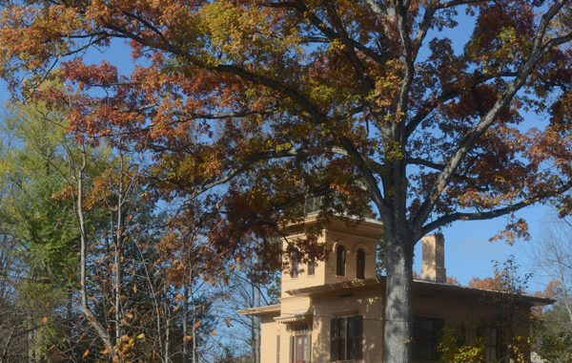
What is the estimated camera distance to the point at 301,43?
769 inches

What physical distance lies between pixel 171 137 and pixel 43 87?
54.4 ft

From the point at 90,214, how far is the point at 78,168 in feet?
84.1

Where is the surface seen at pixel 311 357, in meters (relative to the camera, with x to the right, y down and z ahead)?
(0.99, 6.92, 29.38)

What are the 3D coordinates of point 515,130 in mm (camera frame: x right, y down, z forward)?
(6245, -1389, 20328)

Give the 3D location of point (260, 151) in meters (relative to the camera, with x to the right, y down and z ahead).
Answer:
(-0.69, -0.82, 20.36)

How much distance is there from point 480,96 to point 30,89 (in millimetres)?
11862

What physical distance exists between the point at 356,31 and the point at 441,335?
38.6ft

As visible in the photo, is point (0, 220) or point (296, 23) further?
point (0, 220)

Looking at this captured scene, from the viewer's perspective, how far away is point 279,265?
23.2 m

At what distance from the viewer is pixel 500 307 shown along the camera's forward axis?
1013 inches

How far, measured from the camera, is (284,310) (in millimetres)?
32000

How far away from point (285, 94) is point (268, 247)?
21.1 ft

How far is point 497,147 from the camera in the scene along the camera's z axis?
20656mm

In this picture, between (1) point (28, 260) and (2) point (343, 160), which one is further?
(1) point (28, 260)

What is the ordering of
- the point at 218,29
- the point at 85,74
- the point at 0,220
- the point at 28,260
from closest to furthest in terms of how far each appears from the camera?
the point at 218,29 < the point at 85,74 < the point at 28,260 < the point at 0,220

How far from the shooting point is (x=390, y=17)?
1992 cm

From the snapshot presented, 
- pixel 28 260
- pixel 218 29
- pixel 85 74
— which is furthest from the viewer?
pixel 28 260

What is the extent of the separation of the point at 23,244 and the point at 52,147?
4850 millimetres

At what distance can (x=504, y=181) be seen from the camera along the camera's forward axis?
2006 cm

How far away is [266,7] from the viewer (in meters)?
18.6

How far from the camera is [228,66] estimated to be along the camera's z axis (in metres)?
17.6

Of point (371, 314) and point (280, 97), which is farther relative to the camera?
point (371, 314)
